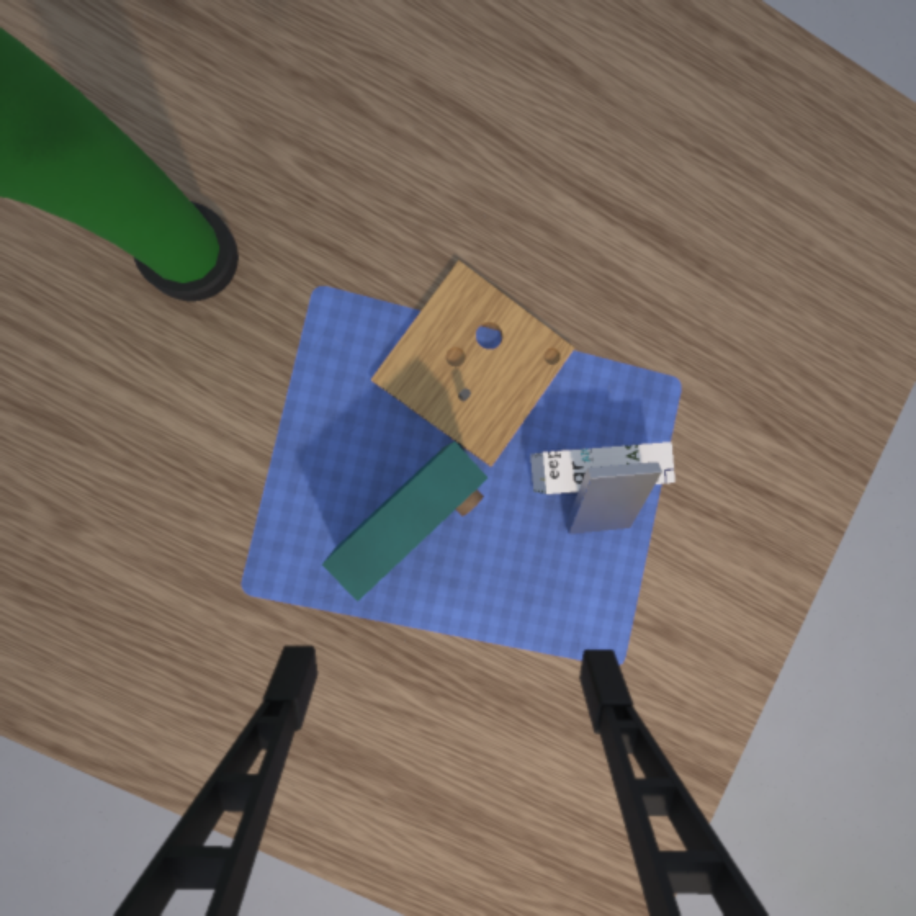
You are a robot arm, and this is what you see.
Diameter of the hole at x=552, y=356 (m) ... 0.02 m
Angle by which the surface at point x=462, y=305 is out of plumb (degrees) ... 90°
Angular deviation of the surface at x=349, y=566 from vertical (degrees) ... 90°
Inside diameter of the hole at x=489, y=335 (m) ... 0.03 m
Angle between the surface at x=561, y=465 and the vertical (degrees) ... 90°
